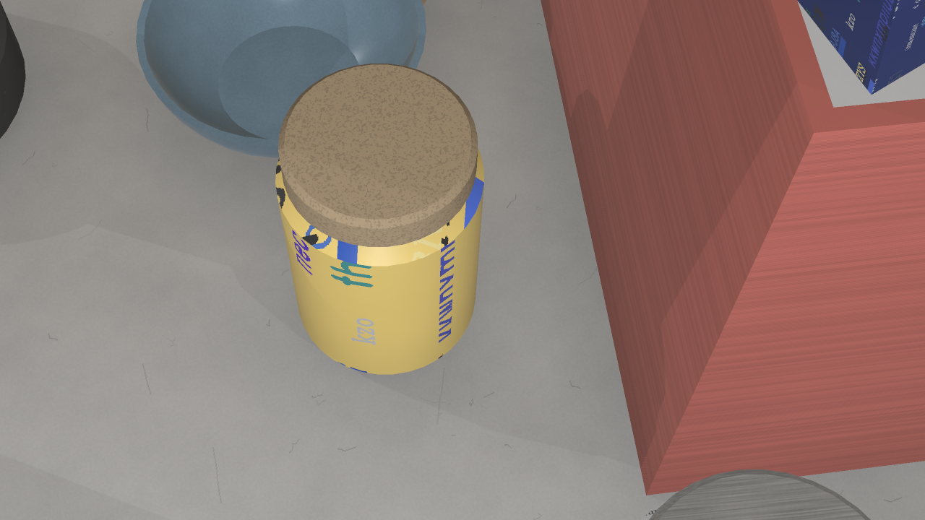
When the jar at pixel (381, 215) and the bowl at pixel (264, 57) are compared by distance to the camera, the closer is the jar.
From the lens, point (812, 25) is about 41 centimeters away.
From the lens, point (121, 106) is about 52 centimeters away.
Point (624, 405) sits 46 centimeters from the camera.
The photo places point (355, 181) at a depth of 38 centimeters.
